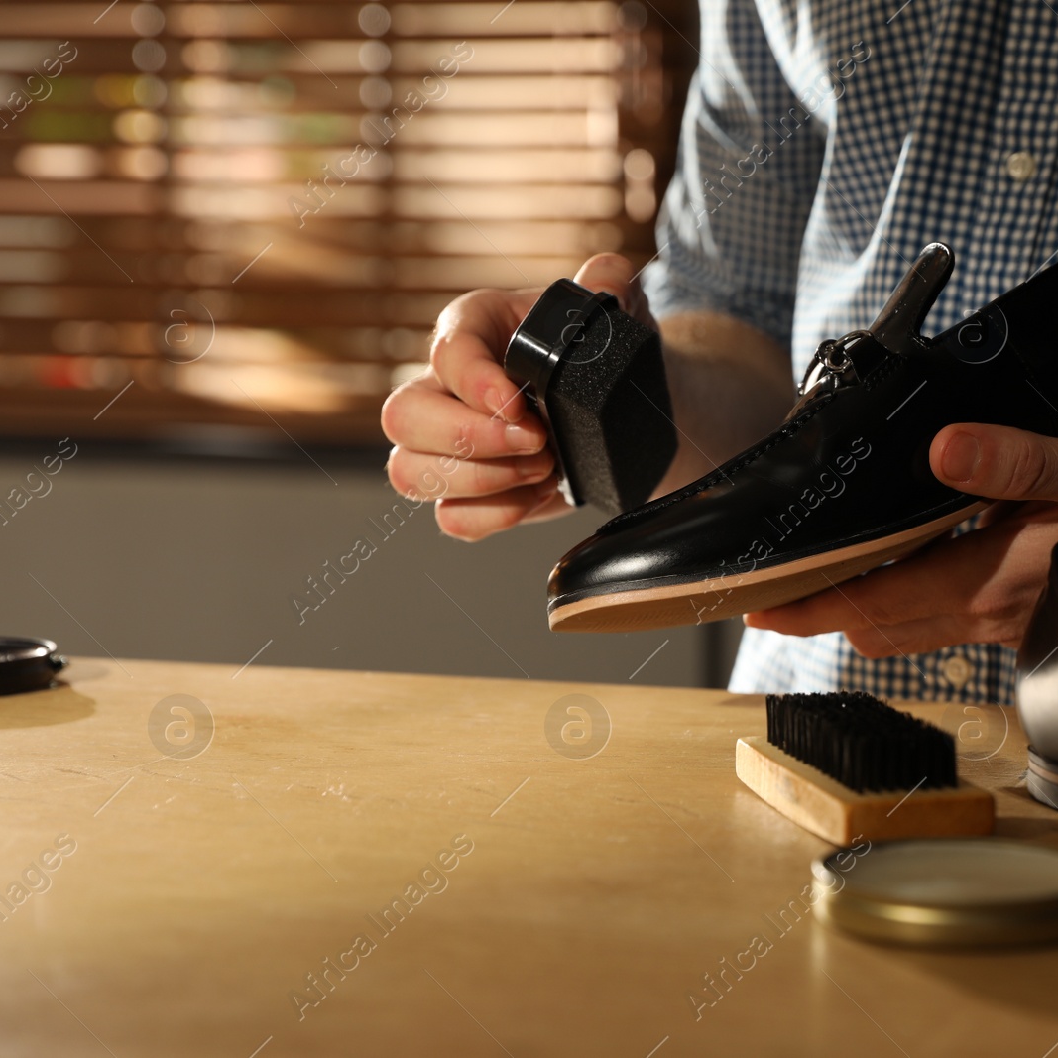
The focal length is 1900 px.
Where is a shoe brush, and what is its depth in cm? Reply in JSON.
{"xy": [861, 769], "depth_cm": 55.1}
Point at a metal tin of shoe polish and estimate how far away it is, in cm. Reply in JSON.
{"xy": [961, 891], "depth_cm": 48.6}
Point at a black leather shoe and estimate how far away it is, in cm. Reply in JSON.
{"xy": [988, 372], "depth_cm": 68.8}
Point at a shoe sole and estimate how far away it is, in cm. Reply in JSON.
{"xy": [899, 544], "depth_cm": 67.6}
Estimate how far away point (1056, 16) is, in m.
0.774
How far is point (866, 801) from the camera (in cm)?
54.1
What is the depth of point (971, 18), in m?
0.783
